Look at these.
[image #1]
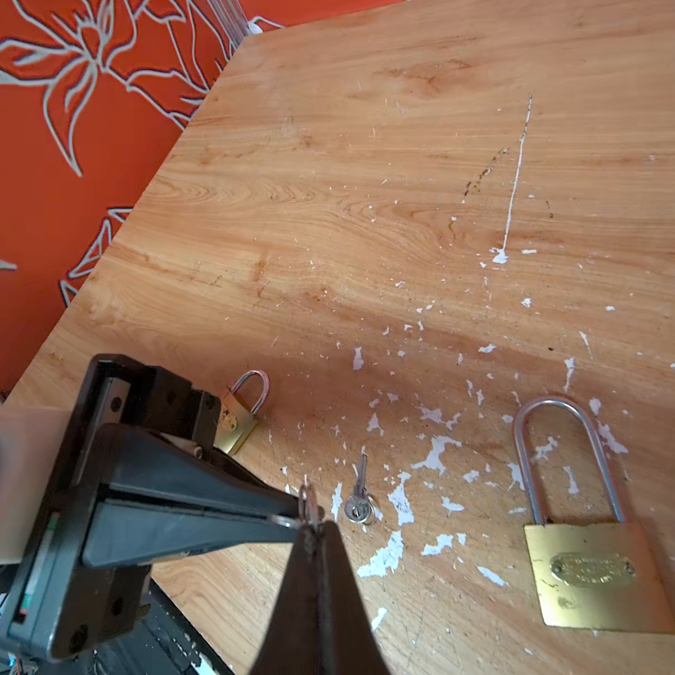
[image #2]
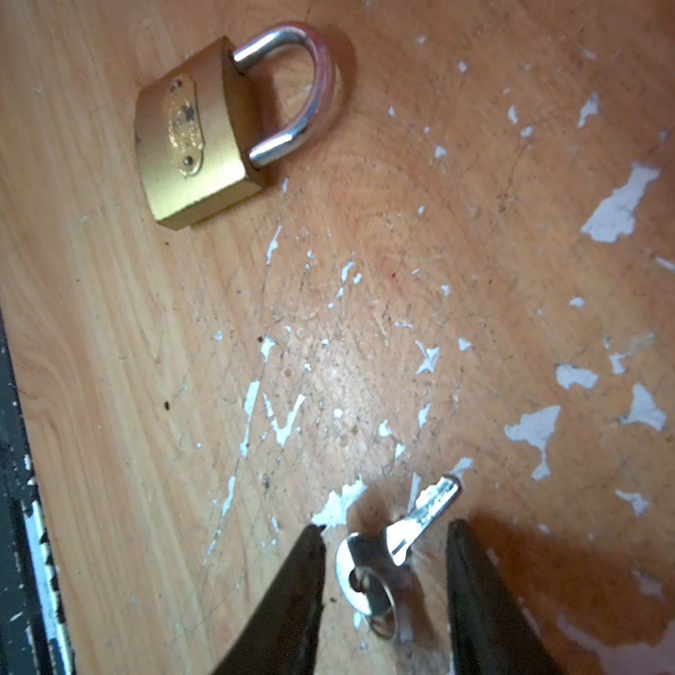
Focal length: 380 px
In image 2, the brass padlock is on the left.
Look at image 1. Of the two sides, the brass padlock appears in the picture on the right.
